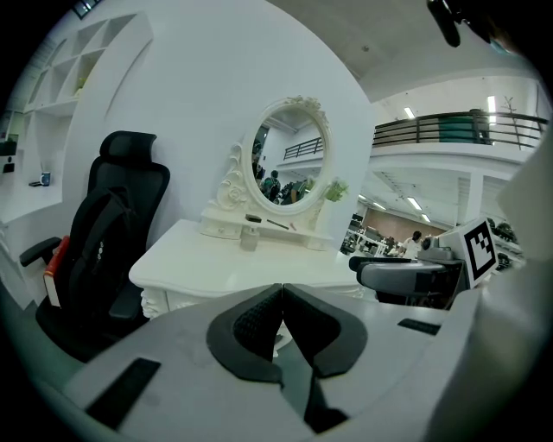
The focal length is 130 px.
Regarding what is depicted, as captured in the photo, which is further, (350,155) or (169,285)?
(350,155)

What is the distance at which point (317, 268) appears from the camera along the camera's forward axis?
20.80 inches

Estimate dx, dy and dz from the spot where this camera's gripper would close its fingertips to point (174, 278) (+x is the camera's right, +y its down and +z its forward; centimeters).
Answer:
(-25.2, 8.1, 13.2)

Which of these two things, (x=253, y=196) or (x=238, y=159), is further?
(x=253, y=196)

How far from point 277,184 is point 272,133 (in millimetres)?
277

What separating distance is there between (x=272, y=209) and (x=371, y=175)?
12.799ft

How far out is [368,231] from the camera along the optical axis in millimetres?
4848

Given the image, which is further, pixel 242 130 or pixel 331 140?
pixel 331 140

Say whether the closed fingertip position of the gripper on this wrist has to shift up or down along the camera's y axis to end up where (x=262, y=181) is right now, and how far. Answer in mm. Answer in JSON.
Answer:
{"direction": "up", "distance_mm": 259}

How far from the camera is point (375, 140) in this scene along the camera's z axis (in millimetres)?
2625

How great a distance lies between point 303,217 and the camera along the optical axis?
78.7 cm

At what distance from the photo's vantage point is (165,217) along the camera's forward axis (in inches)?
22.73

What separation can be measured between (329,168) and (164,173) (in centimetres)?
88.6

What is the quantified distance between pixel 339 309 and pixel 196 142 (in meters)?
0.790

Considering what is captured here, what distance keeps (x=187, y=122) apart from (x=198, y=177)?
0.302 meters

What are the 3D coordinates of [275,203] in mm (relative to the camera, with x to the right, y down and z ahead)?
(-22, -99, 720)

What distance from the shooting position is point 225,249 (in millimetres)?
448

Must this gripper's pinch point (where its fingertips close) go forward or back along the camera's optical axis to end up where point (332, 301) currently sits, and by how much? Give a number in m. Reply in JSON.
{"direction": "back", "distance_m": 0.039}

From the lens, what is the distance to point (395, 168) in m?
2.237

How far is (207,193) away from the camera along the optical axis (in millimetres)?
624

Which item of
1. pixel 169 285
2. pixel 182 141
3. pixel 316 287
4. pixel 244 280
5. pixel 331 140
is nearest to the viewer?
pixel 169 285

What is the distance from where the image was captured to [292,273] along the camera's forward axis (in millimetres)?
439

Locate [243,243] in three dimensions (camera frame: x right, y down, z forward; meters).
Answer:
(-0.138, 0.085, 0.490)

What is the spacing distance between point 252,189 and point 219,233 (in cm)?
25.9

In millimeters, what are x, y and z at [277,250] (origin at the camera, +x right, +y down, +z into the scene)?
(-6, 135, 581)

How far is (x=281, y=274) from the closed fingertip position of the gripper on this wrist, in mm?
331

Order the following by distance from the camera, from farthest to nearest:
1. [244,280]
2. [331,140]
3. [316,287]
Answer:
[331,140]
[316,287]
[244,280]
